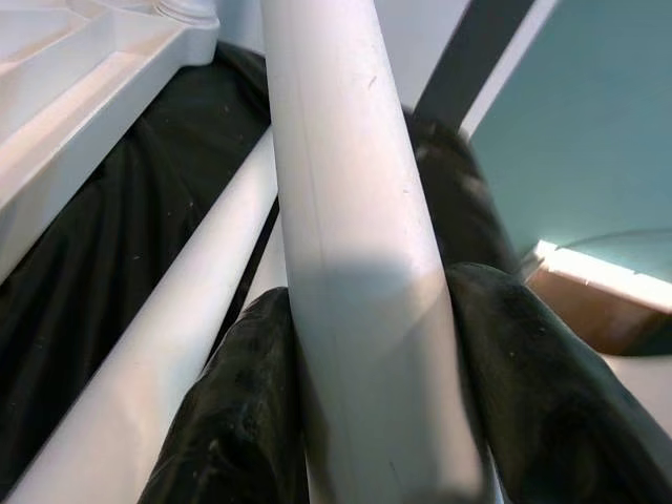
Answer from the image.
What distance is the point at (376, 436) from the camera at, in m? No need to be exact. Return JSON. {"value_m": 0.07}
Distance, the point at (356, 213) to the point at (487, 479), in m? No need to be exact. Return JSON. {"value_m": 0.05}
Could you tell me how far apart the point at (303, 378) and the point at (506, 328) really are, in m? No need to be exact. Return JSON. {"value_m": 0.04}
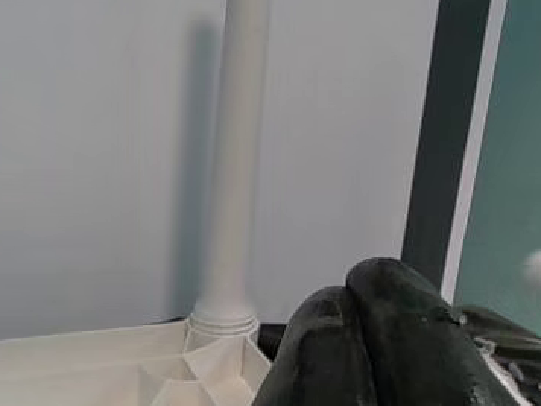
What distance is the point at (362, 275) from the camera at, in m? No need to be exact. Return JSON. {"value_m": 0.09}
Distance, the point at (362, 275) to the point at (417, 400), in m? No need to be exact. Return JSON. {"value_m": 0.03}
Could you tell me how far apart the point at (398, 148) and the point at (322, 137) really are, in m? No need to be exact. Return JSON. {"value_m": 0.09}
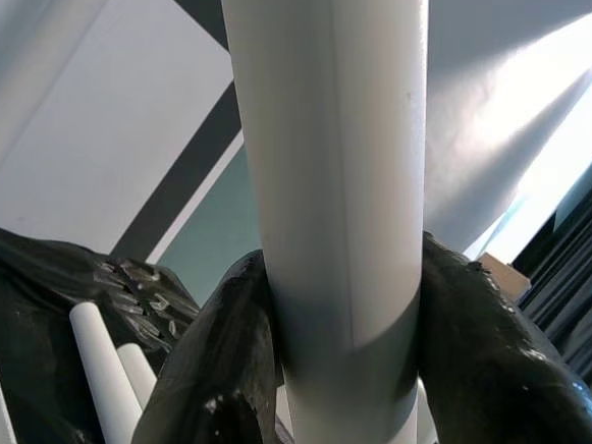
What distance is the point at (119, 361) from the camera at, in m? No need to be exact. Return JSON. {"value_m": 0.37}
Distance, the point at (84, 361) to the point at (255, 38), in m? No need to be exact. Return JSON. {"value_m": 0.38}
Could you tell me how far apart the point at (417, 250) and the point at (247, 16) really are, in m? No need to be exact. Return JSON. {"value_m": 0.05}
